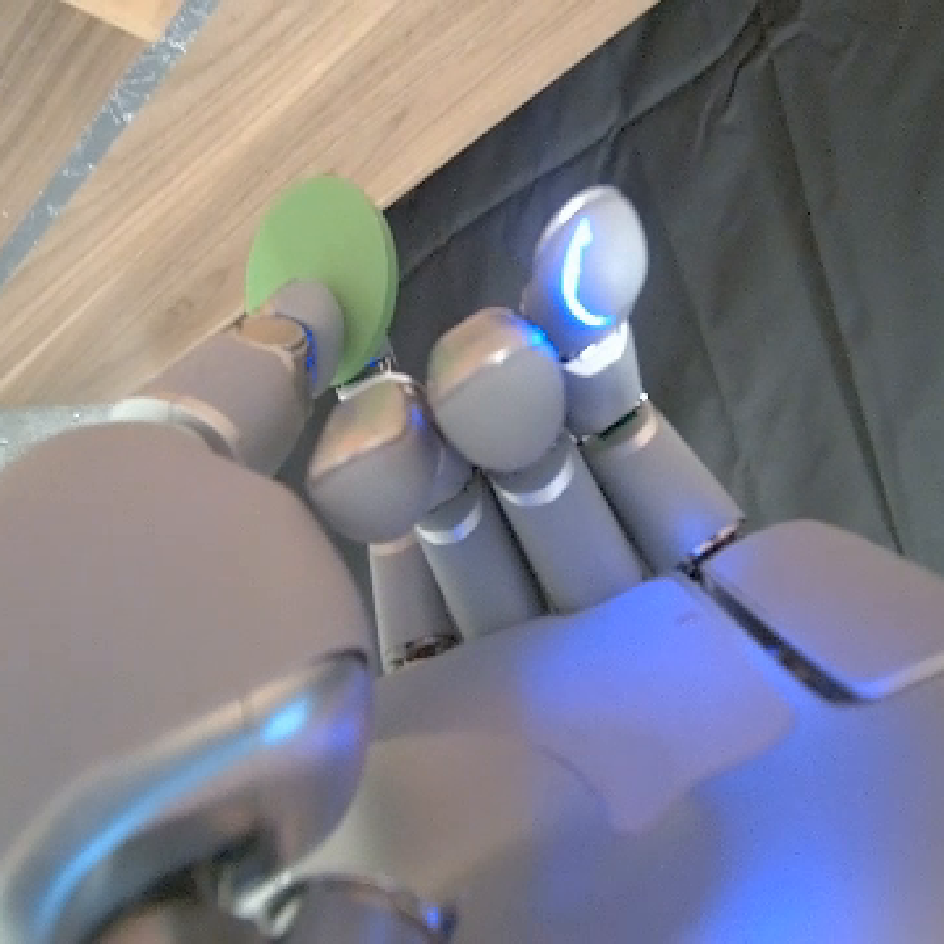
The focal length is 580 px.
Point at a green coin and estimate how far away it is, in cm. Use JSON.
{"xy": [323, 234], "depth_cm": 11.6}
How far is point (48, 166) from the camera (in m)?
0.374
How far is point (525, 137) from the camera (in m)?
0.549
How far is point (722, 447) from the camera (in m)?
0.524
